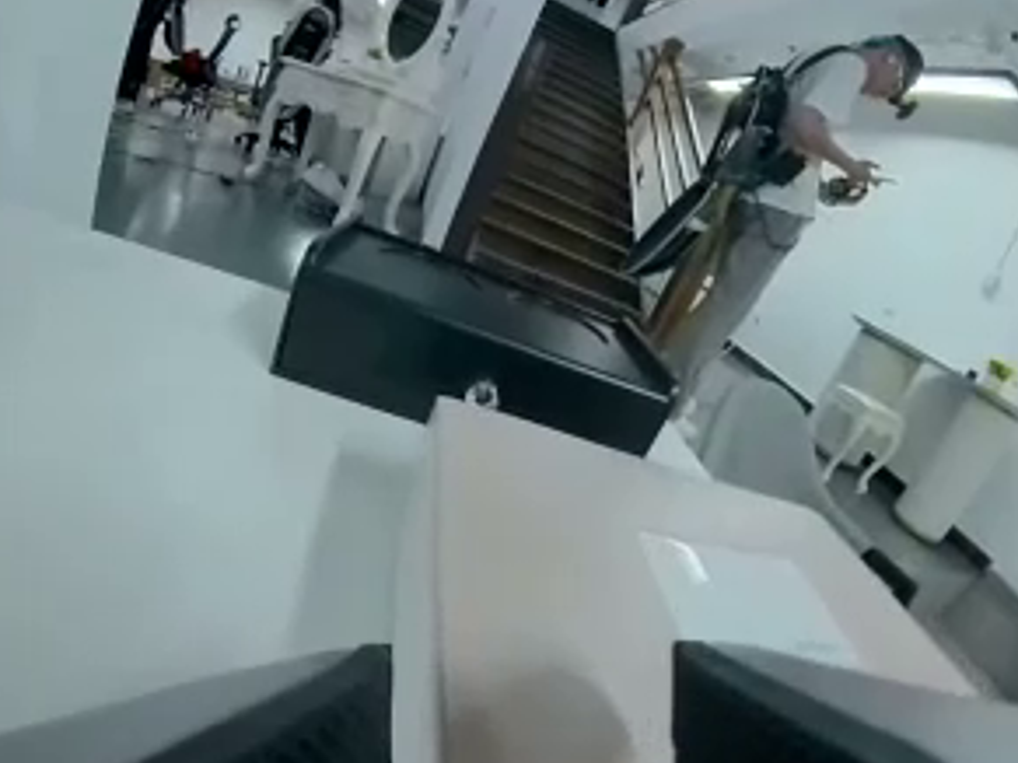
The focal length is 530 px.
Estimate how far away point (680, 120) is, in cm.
387.1
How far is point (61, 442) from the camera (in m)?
0.186
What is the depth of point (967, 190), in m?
2.648
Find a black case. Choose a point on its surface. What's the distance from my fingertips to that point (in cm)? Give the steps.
Where the fingertips would meet: at (568, 632), depth ≈ 11.0 cm
Black case: at (390, 323), depth ≈ 29.5 cm
Forward = object depth - fingertip depth = 29.5 - 11.0 = 18.5 cm
Right of the fingertips ≈ -8.9 cm
Down from the fingertips ≈ -9.1 cm
Distance = sqrt(forward^2 + right^2 + down^2) = sqrt(18.5^2 + (-8.9)^2 + (-9.1)^2) = 22.5 cm
